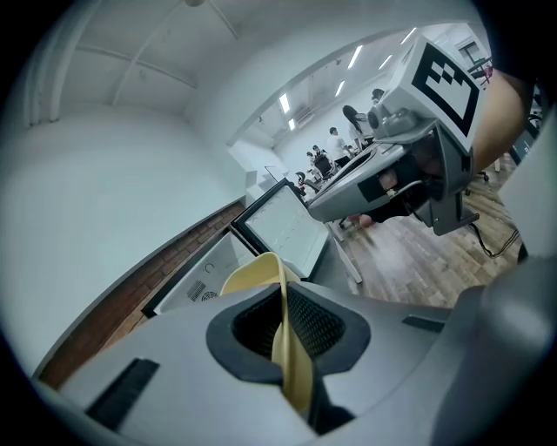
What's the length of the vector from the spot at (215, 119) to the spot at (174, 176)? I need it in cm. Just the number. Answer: 111
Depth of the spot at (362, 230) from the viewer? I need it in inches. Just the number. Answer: 69
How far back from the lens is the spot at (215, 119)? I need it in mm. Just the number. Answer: 1387
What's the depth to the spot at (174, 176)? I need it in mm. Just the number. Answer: 879
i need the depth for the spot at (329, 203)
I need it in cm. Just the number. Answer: 12
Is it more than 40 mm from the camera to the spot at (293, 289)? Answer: yep
